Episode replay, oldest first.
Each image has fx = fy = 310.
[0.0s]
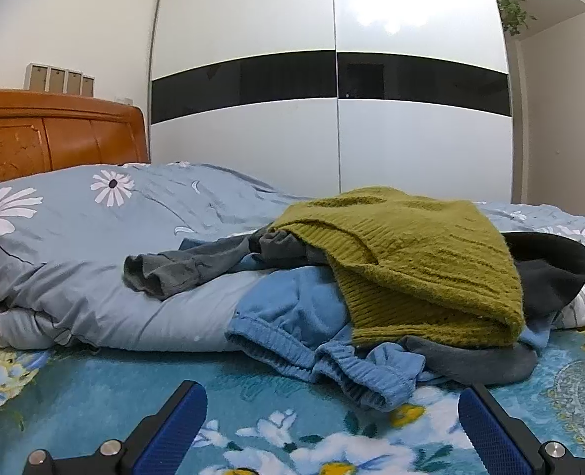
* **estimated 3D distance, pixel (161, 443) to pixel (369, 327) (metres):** 0.232
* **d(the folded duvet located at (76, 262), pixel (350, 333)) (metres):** 0.393
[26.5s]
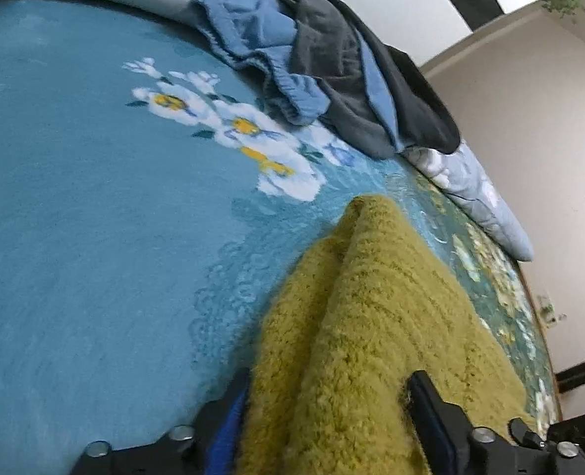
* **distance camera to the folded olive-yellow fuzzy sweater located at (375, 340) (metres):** 0.102
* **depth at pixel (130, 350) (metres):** 0.102
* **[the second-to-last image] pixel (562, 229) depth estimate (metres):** 0.668
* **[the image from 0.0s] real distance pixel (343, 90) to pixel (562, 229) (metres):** 1.211
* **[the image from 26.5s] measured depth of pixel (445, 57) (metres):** 2.733
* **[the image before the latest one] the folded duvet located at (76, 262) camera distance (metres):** 0.368
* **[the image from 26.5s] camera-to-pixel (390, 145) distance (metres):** 0.367
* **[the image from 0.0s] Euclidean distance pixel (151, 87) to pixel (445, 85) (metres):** 1.655
